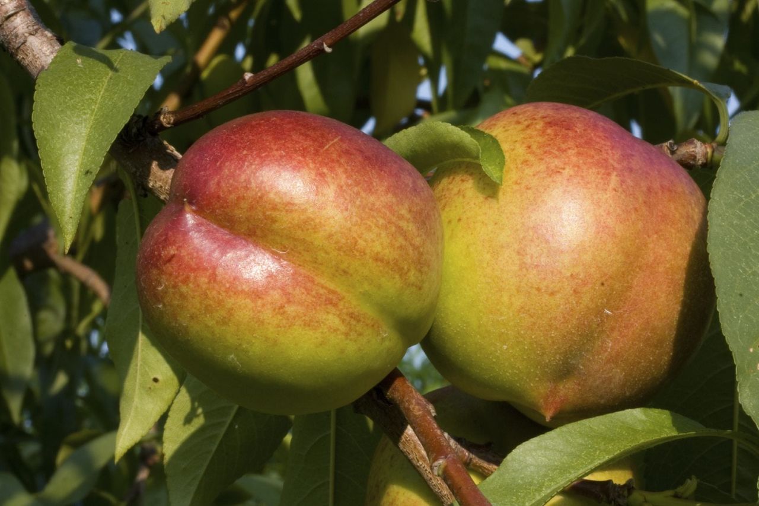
Q: Report the depth value at the sunlit leaf at pixel [83, 118].
A: 11.9 in
Q: Ignore everything else; how wide is the nectarine with cleft at pixel [292, 261]?
A: 2.5 in
Q: What's the range from the camera to the green leaf at pixel [134, 344]?
A: 14.9 in
